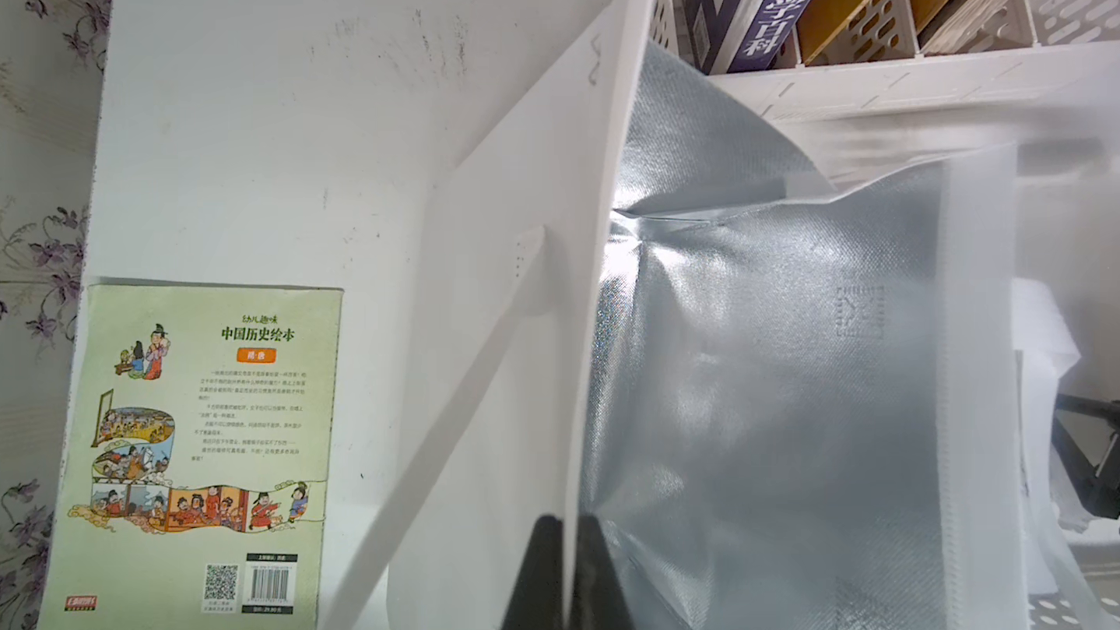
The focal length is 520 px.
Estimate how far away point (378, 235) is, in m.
0.414
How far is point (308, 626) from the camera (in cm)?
37.3
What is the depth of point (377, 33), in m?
0.437
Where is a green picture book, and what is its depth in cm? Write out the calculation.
Position in the image: (200, 412)
Edge pixels: (64, 453), (327, 472)
Span in pixels = sqrt((327 - 64)**2 + (472 - 453)**2) = 264 px
Actual span ~ 19.6 cm
Distance from the camera = focal length * actual span / span in pixels = 520 * 19.6 / 264 = 38.6 cm
